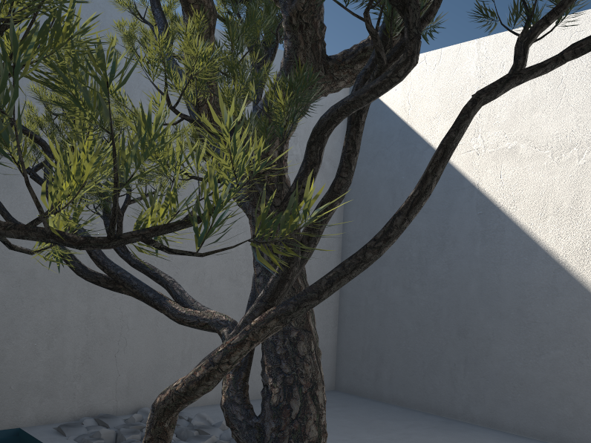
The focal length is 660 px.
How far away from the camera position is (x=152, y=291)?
163 centimetres

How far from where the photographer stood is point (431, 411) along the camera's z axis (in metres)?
4.87

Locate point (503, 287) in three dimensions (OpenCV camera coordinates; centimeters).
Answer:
(143, 46, 454)

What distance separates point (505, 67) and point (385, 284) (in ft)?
6.00

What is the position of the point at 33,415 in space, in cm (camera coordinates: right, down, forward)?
(-160, 119, 388)

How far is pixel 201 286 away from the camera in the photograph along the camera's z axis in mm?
4729

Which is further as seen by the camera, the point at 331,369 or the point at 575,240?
the point at 331,369

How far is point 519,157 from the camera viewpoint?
14.9ft

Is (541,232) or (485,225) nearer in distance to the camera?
(541,232)

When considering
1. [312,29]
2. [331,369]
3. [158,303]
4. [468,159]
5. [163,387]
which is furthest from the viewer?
[331,369]

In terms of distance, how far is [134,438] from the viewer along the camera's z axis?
3.69 metres

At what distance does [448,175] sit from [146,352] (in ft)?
8.34

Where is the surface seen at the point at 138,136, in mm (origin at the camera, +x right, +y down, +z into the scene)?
(-82, -44, 343)

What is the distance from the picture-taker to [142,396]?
4380 millimetres

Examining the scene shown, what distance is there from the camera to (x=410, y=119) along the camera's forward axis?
5.27m

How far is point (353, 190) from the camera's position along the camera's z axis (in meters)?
5.66

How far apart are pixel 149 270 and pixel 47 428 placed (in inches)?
104

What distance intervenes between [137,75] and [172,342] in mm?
1840

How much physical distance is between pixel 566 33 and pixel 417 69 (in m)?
1.17

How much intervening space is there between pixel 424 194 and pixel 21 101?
360 centimetres

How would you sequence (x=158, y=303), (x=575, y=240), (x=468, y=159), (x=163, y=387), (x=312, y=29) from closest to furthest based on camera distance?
(x=312, y=29), (x=158, y=303), (x=575, y=240), (x=163, y=387), (x=468, y=159)

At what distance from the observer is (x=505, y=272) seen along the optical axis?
14.9 feet
